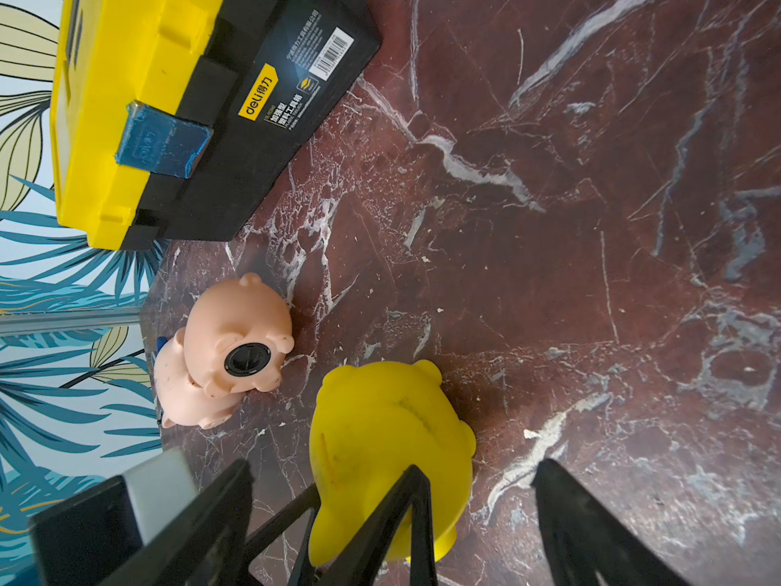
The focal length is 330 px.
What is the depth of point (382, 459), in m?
0.186
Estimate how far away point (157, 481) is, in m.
0.127
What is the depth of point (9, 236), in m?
0.542
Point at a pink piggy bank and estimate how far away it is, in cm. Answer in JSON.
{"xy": [189, 408], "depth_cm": 38.7}
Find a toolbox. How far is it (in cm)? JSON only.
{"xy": [195, 88], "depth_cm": 24.9}
